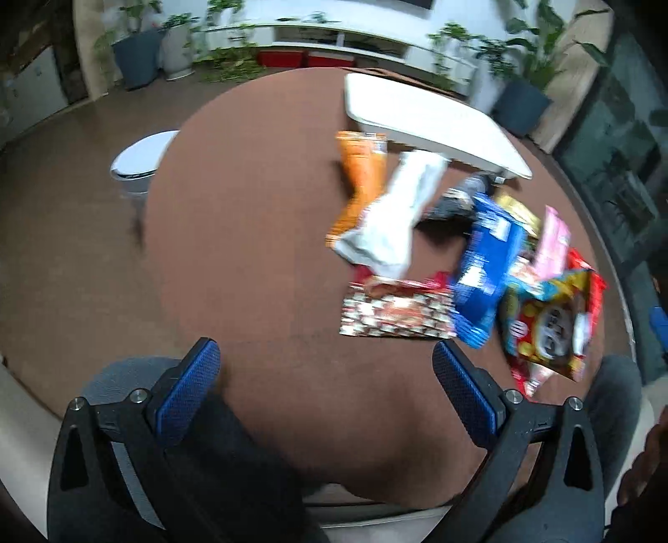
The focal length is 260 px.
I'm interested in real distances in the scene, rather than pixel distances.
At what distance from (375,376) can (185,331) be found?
15.0cm

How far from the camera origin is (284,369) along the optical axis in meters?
0.17

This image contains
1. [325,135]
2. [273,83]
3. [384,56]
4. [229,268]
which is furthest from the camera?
[384,56]

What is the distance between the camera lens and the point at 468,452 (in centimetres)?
15.0

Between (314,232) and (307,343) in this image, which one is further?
(314,232)

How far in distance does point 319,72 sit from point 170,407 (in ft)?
2.15

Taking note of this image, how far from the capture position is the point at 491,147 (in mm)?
328

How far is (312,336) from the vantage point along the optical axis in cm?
18.9

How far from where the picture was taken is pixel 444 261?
238 mm

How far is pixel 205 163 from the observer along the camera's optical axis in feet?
0.89

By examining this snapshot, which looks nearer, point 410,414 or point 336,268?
point 410,414

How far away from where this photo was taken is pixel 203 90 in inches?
53.07

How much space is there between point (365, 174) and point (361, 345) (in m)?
0.15

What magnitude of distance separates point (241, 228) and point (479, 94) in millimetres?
2219

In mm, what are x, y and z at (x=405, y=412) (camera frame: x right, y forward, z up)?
(60, 167, -109)

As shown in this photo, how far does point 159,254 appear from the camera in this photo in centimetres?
20.4

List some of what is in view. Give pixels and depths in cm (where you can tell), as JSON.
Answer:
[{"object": "blue packet", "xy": [489, 267]}, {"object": "orange packet", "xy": [361, 176], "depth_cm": 22.4}]

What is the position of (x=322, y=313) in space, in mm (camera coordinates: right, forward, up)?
(-3, 199, -34)
